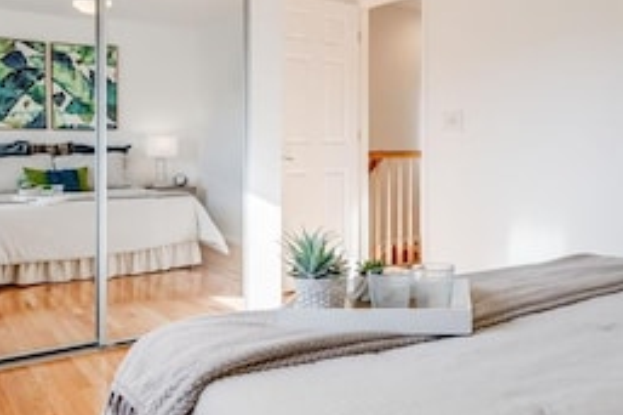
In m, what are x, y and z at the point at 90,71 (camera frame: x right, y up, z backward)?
(-1.06, 0.69, -3.36)

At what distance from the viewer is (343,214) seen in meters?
4.80

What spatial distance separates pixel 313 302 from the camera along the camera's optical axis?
5.22 ft

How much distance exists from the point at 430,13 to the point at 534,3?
85 centimetres

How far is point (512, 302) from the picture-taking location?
1661mm

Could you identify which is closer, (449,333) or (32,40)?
(449,333)

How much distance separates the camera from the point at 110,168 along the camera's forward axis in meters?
3.49

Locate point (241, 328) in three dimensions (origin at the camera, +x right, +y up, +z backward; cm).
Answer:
(-14, -25, -146)

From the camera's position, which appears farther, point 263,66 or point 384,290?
point 263,66

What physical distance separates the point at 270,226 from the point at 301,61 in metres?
1.25

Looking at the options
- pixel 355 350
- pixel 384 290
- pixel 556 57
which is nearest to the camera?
pixel 355 350

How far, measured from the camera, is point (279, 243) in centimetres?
406

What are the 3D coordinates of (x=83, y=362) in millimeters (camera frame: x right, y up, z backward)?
(-1029, -703, -3327)

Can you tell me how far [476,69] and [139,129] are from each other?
1942 millimetres

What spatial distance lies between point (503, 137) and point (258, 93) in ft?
4.75

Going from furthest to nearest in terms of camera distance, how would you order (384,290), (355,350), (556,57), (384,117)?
1. (384,117)
2. (556,57)
3. (384,290)
4. (355,350)

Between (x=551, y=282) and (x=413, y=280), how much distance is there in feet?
1.59

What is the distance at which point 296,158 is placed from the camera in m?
4.55

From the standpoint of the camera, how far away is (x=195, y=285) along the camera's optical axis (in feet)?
12.8

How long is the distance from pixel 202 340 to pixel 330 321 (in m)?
0.27

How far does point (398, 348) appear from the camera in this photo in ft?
4.56

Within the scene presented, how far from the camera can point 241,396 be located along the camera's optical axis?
118 cm

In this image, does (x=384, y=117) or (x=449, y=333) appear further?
(x=384, y=117)
